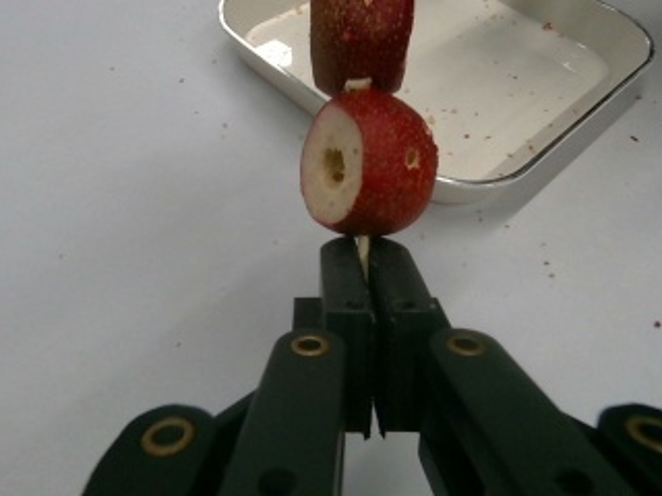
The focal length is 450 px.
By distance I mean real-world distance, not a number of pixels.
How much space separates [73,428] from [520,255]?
5.66 inches

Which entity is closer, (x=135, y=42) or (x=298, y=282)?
(x=298, y=282)

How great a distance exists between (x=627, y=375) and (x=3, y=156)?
221 millimetres

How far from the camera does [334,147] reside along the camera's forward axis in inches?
3.32

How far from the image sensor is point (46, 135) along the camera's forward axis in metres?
0.167

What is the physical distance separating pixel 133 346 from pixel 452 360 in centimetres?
9.6

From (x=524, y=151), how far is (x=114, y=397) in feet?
0.544

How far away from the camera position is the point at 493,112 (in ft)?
0.620

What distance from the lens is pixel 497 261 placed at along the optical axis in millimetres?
151

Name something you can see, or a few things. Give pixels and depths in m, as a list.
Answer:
- skewer stick [360, 246]: 0.091 m

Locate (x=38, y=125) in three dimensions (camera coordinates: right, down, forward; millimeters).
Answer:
(-115, -48, 169)

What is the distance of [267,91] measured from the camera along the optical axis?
0.623ft

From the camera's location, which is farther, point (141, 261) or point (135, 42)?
point (135, 42)

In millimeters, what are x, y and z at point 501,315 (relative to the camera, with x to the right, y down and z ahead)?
(53, 21, 140)

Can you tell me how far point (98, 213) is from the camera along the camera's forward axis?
0.149m

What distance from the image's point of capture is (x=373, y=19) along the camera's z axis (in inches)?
3.14

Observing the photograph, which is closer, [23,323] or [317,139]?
[317,139]

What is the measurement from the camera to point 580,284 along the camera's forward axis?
149 mm
